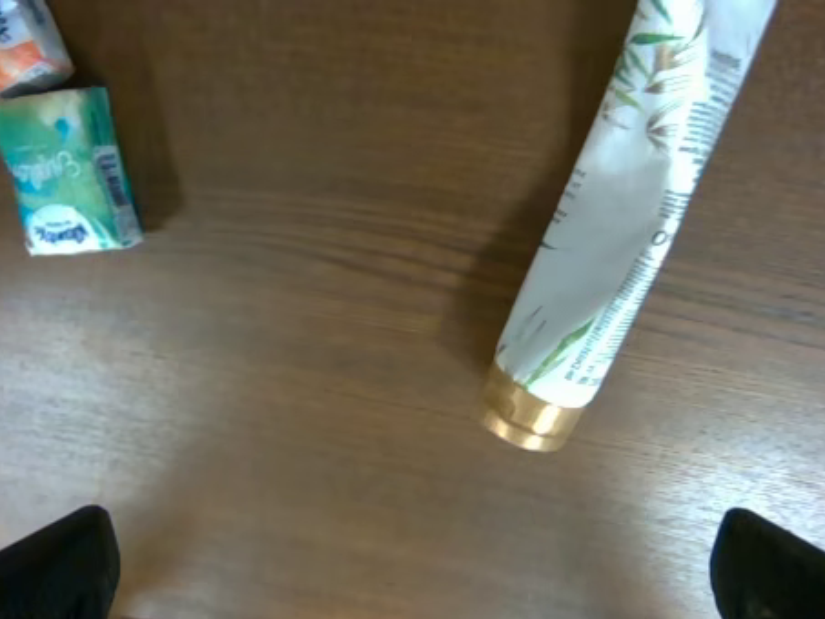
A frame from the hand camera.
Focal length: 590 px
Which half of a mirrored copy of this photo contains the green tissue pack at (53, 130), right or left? right
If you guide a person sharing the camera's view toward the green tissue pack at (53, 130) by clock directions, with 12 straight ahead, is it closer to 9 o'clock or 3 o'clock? 9 o'clock
